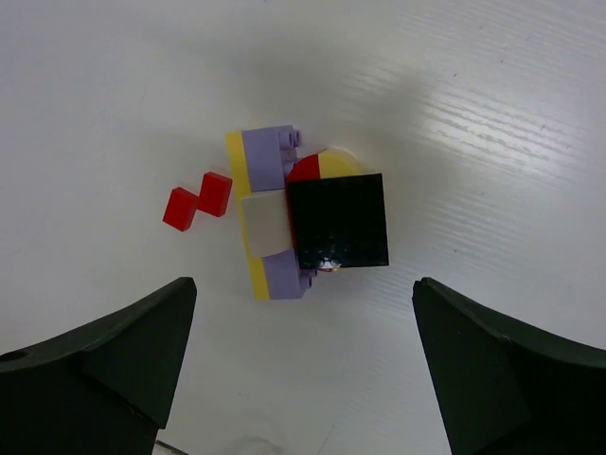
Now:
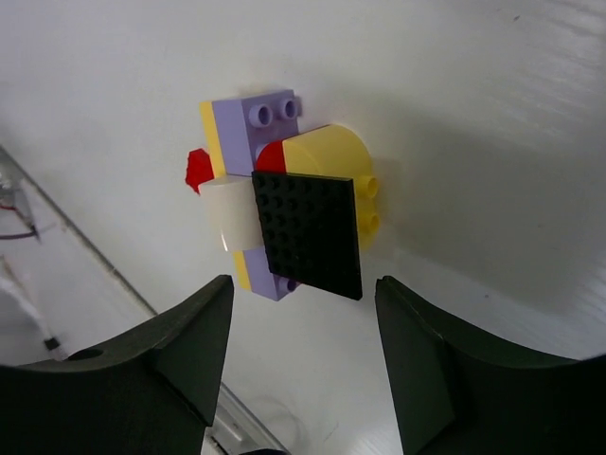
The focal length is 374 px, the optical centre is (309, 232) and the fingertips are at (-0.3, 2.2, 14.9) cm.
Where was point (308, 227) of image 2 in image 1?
[347, 215]
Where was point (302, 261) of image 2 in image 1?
[339, 246]
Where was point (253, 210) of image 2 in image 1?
[284, 216]
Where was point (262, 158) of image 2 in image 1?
[295, 171]
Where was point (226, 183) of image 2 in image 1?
[263, 194]
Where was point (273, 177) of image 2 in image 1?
[313, 182]
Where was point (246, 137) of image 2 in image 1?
[279, 157]
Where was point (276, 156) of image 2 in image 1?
[309, 167]
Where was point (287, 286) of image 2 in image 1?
[308, 282]
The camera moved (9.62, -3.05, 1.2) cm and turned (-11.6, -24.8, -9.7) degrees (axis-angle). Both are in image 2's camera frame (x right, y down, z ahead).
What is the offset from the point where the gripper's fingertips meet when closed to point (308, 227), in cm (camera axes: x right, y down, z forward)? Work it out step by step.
In image 1: (347, 215)
Lens distortion: small
With the camera's turn undone = (347, 215) rotated by (11.6, 24.8, 9.7) degrees = (545, 151)
Parallax in x = 545 - 308 = 237 px
Pixels from centre = 545 - 309 = 236 px
Depth = (focal length * move right - pixels from centre * move ahead) / parallax = (374 * 9.62 - 236 * 1.2) / 237 = (3597.88 - 283.2) / 237 = 3314.68 / 237 = 14.0 cm
Right of the camera = (x - centre x) * depth / focal length = (308 - 309) * 14.0 / 374 = 0.0 cm
Down from the camera = (y - centre y) * depth / focal length = (227 - 232) * 14.0 / 374 = -0.2 cm
From the fingertips = (right, down, depth) - fingertips = (0.0, -0.2, 14.0) - (-0.3, 2.2, 14.9) = (0.3, -2.4, -0.9) cm
Would closing now pinch that exact spot? no
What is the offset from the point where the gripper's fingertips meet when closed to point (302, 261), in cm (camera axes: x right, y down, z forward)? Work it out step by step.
In image 1: (339, 246)
Lens distortion: small
With the camera's turn undone = (339, 246) rotated by (11.6, 24.8, 9.7) degrees = (525, 186)
Parallax in x = 525 - 302 = 223 px
Pixels from centre = 525 - 309 = 216 px
Depth = (focal length * move right - pixels from centre * move ahead) / parallax = (374 * 9.62 - 216 * 1.2) / 223 = (3597.88 - 259.2) / 223 = 3338.68 / 223 = 15.0 cm
Right of the camera = (x - centre x) * depth / focal length = (302 - 309) * 15.0 / 374 = -0.3 cm
Down from the camera = (y - centre y) * depth / focal length = (261 - 232) * 15.0 / 374 = 1.2 cm
From the fingertips = (right, down, depth) - fingertips = (-0.3, 1.2, 15.0) - (-0.3, 2.2, 14.9) = (0.0, -1.0, 0.1) cm
Would closing now pinch that exact spot? maybe
